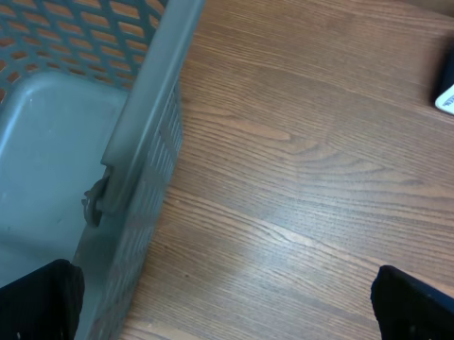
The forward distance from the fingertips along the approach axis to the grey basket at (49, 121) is 0.312 m.
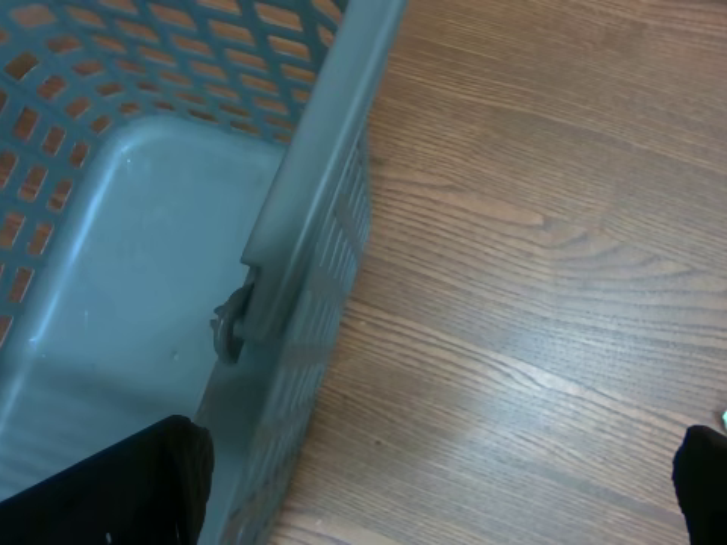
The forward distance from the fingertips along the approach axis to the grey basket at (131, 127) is 0.337 m.
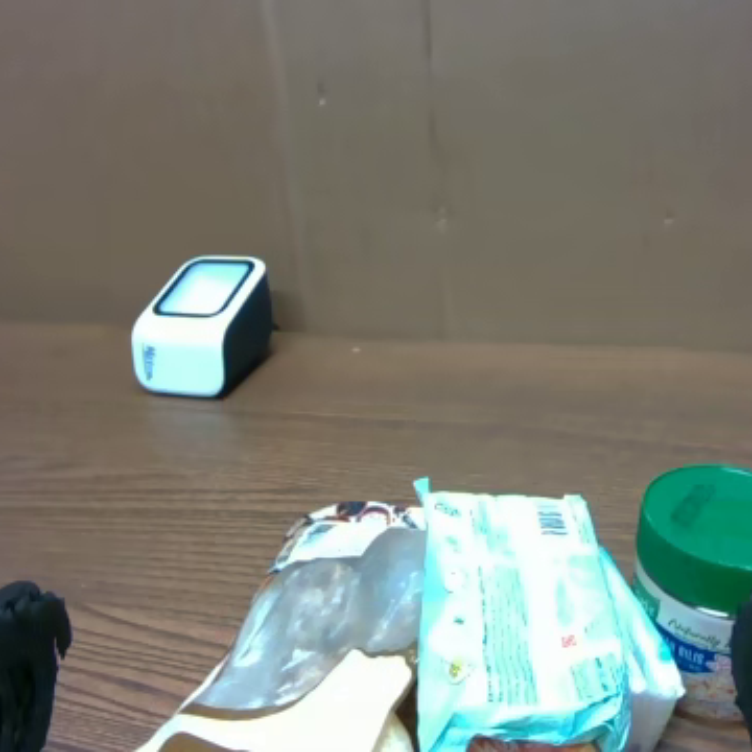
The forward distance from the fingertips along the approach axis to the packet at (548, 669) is 0.098 m.
